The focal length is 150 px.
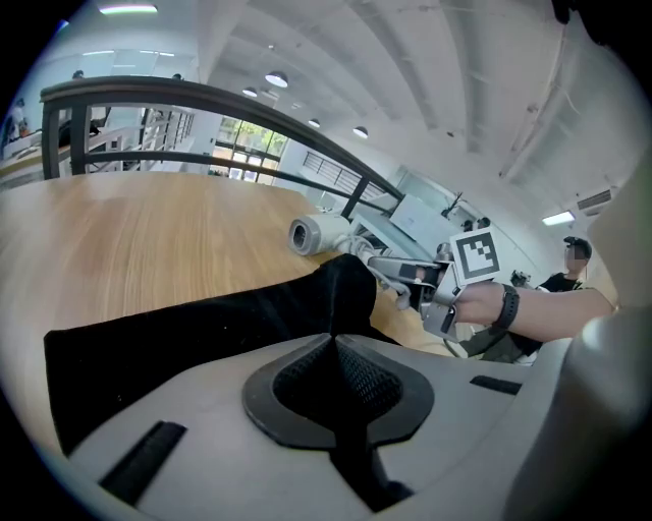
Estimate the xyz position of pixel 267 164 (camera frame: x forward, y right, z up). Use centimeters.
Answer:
(662.7, -313.9, 468.7)

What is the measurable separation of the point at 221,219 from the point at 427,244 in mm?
1112

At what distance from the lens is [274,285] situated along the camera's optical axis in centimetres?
19.5

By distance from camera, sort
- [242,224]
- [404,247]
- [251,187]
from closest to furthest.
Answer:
[242,224], [251,187], [404,247]

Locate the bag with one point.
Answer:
[204,336]

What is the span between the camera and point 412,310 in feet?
0.994

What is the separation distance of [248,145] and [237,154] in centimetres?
61.7

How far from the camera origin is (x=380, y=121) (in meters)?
4.592

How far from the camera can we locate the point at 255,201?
363mm

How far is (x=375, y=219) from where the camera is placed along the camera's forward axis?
1066 mm

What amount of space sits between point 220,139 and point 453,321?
8.218 metres

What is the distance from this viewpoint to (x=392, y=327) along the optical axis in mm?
241

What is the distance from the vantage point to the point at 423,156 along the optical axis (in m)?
4.309

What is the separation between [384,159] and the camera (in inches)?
205.41

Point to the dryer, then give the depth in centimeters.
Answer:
(311, 232), 24.8 centimeters

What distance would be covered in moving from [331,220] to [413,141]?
21.129 feet

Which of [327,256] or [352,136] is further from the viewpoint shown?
[352,136]

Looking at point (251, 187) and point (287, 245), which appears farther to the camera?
point (251, 187)

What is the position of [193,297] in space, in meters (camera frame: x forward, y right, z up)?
(0.130, -0.147, -0.042)
